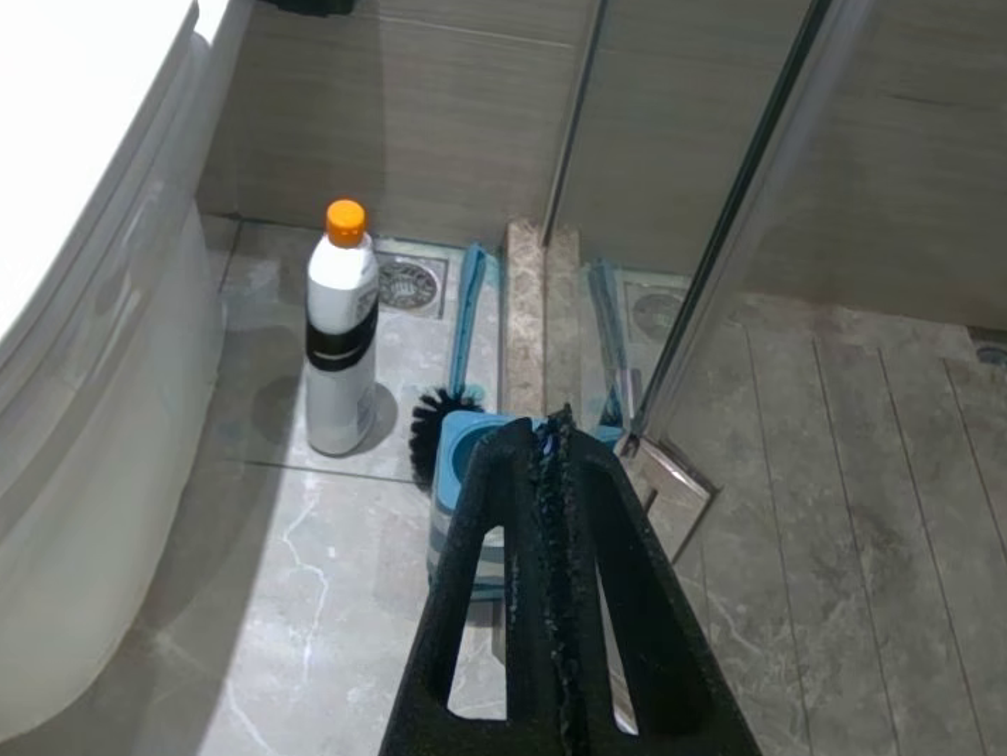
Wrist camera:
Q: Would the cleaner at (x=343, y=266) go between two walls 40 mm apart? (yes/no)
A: No
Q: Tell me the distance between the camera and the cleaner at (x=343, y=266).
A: Estimated at 757 mm.
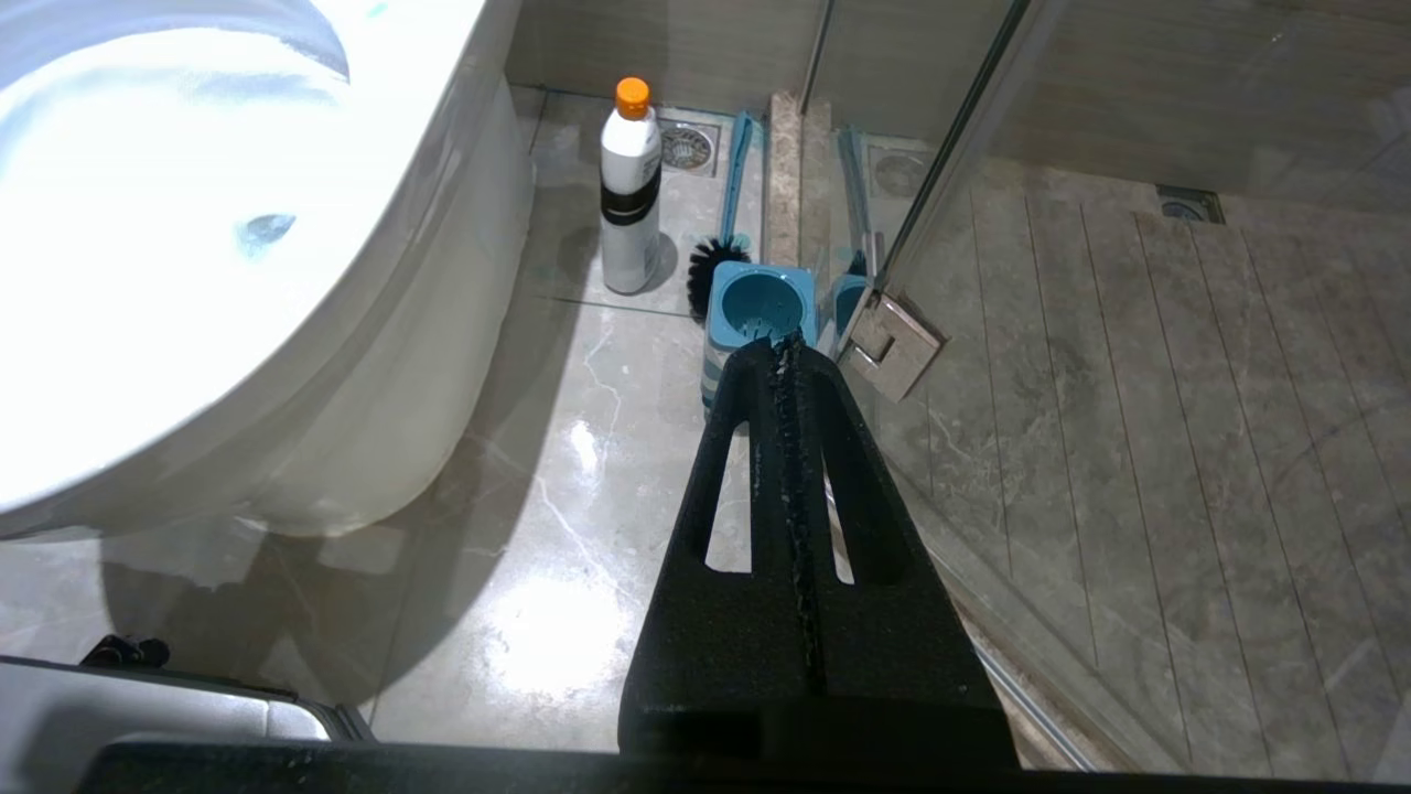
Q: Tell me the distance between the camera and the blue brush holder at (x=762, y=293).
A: Estimated at 722 mm.
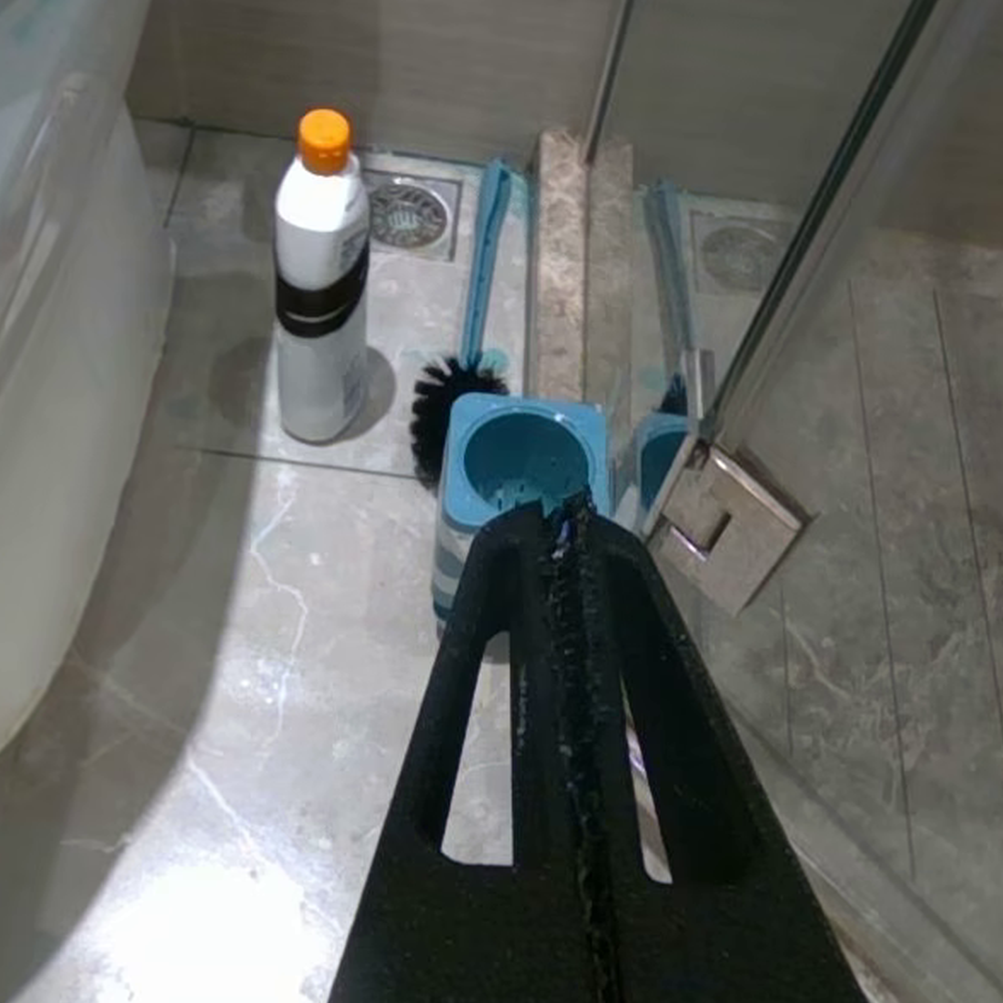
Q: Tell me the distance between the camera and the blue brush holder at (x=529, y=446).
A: Estimated at 721 mm.
